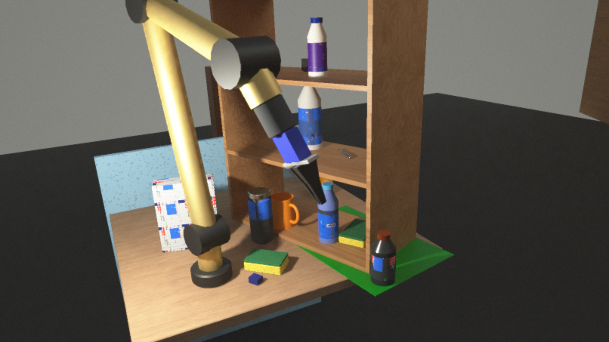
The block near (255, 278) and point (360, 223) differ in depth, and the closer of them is the block near (255, 278).
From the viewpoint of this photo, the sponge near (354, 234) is 47.1 inches away.
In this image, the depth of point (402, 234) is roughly 46.3 inches.
